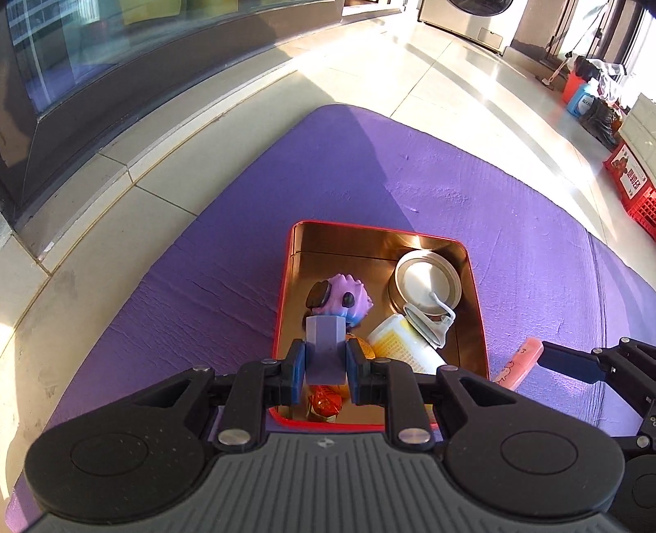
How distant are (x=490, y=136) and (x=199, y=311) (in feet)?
2.349

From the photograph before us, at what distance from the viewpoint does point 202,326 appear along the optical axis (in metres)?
0.283

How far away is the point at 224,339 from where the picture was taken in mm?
280

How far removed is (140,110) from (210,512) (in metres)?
0.601

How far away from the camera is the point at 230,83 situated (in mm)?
516

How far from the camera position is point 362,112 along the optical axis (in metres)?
0.528

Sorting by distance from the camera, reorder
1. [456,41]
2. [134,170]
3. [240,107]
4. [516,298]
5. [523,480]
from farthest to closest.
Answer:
[456,41], [240,107], [134,170], [516,298], [523,480]

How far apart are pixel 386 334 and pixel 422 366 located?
0.040m

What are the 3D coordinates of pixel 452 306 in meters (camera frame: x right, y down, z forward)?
(0.130, 0.033, 0.291)

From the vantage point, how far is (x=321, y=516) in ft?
0.129

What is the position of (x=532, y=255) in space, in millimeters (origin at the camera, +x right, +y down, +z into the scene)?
(318, -28, 390)

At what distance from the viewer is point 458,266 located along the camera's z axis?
305mm

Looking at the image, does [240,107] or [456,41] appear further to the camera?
[456,41]

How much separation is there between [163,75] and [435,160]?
0.520 meters

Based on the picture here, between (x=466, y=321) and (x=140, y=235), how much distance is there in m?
0.403

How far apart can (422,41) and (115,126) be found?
1.359 m

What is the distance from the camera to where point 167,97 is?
18.33 inches

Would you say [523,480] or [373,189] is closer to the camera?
[523,480]

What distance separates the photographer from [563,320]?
1.104ft

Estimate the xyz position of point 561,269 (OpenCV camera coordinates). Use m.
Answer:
(0.383, -0.006, 0.385)

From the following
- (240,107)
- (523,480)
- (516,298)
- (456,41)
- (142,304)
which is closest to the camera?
(523,480)

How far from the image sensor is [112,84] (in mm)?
332

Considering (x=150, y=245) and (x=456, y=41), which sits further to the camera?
(x=456, y=41)
